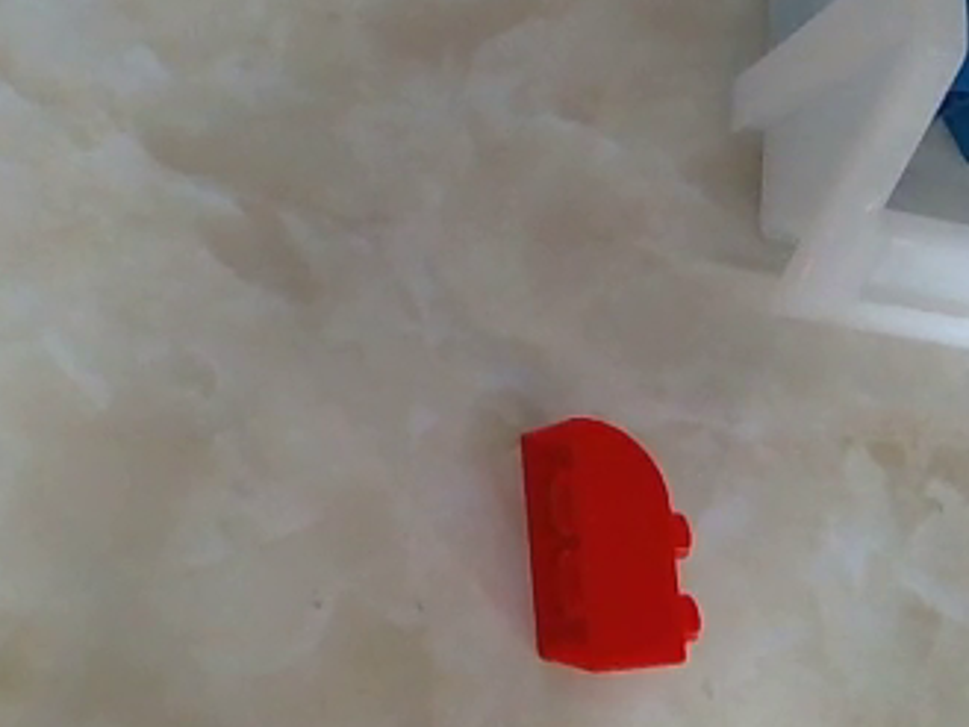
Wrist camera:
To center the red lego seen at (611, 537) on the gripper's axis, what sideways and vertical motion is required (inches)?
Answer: right: 1.4; down: 3.1
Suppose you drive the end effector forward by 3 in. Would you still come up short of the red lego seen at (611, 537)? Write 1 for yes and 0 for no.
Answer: 1
